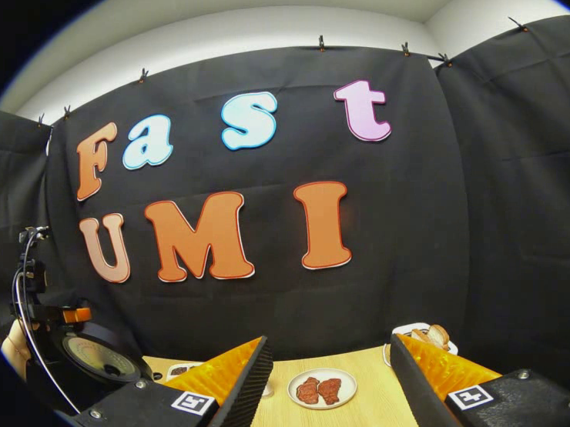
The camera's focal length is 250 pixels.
The distance between the lens and the spot at (x=135, y=205) is 0.765 m.
The camera sees the spot at (x=386, y=300) at a depth of 0.778 m.
The spot at (x=265, y=130) lies at roughly 0.759 m from the camera.
By my estimate, the spot at (x=293, y=265) is 0.781 m from the camera.
The camera depth at the spot at (x=513, y=326) is 0.458 m.
Along the camera's viewing axis, the spot at (x=189, y=92) is 0.749 m out.
The camera's distance to the spot at (x=150, y=105) comes out to 0.750 m.
